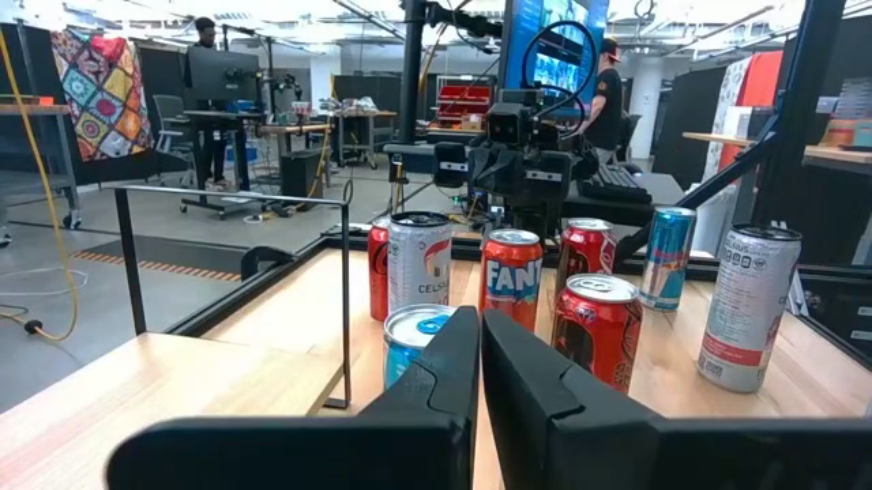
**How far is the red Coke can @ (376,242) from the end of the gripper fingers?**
The red Coke can @ (376,242) is 400 mm away.

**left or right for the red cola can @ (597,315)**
Going by the photo, right.

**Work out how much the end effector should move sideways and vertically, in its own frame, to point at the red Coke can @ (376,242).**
Aligning the claw with the red Coke can @ (376,242) in gripper coordinates takes 83 mm left and 109 mm down.

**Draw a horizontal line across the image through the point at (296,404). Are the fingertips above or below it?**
In the image, the fingertips are above the point at (296,404).

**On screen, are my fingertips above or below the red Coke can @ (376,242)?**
In the photo, the fingertips are below the red Coke can @ (376,242).

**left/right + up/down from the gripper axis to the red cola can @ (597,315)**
To line the gripper up with the red cola can @ (597,315) in its own frame, it should move 104 mm right and 100 mm down.

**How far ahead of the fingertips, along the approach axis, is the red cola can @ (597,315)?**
Around 189 mm forward.

